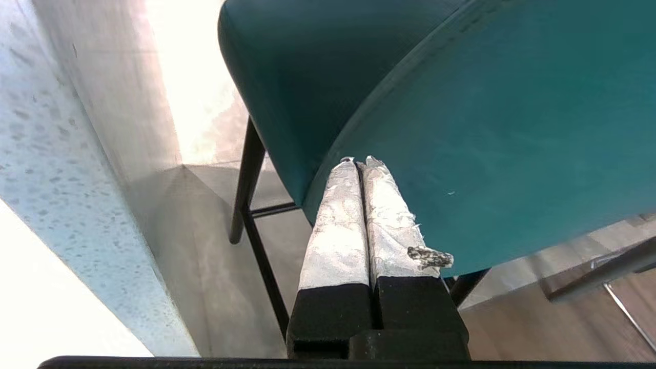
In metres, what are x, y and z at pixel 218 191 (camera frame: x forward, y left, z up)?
(0.922, 0.305, -0.007)

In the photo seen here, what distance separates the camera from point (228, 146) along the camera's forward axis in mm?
1036

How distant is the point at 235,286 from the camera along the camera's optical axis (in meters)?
0.771

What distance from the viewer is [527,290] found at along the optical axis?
955 mm

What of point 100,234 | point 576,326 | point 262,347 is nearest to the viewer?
point 100,234

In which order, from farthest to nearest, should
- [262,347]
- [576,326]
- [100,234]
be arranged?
1. [576,326]
2. [262,347]
3. [100,234]

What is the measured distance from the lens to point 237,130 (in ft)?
3.530

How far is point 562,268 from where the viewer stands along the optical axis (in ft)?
3.397

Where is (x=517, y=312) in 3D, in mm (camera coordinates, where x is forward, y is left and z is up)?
(901, -518, -340)

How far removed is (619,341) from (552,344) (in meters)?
0.229

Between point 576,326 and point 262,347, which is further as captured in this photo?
point 576,326

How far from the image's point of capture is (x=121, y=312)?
217 mm

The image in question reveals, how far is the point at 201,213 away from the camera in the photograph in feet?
2.853

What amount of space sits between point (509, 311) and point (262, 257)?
707 millimetres

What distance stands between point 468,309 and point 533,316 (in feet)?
0.656

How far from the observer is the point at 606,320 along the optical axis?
95.3cm

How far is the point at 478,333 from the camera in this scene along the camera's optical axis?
2.751 feet

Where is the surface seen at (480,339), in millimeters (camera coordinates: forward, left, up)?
(831, -383, -379)

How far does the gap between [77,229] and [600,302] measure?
1.295m

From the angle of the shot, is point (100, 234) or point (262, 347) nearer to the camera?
point (100, 234)

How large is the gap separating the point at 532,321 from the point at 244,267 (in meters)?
0.783

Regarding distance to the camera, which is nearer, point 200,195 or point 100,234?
point 100,234

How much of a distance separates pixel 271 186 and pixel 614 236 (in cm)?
123.1
